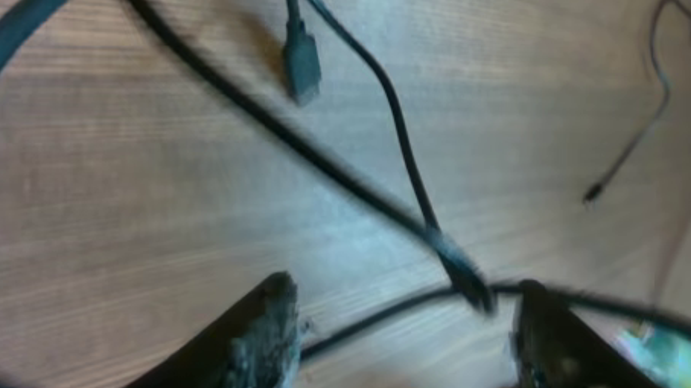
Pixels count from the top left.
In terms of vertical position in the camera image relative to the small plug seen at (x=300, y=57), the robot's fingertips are further down.
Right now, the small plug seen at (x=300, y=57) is 14.0 centimetres from the gripper tips.
